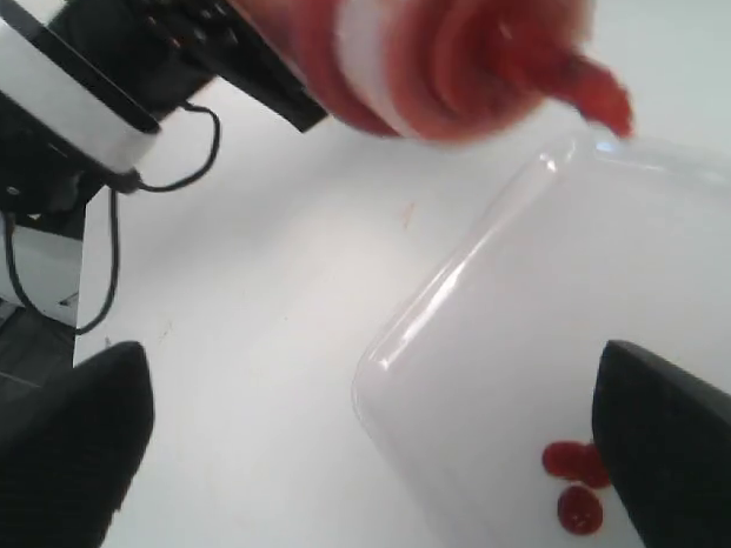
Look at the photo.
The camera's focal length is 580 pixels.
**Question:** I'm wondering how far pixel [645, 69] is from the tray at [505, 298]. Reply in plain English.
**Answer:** The estimated distance from pixel [645, 69] to the tray at [505, 298] is 149 millimetres.

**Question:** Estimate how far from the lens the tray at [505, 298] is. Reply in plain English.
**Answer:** By my estimate, the tray at [505, 298] is 295 millimetres from the camera.

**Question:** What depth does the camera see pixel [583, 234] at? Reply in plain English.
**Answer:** The estimated depth of pixel [583, 234] from the camera is 285 millimetres.

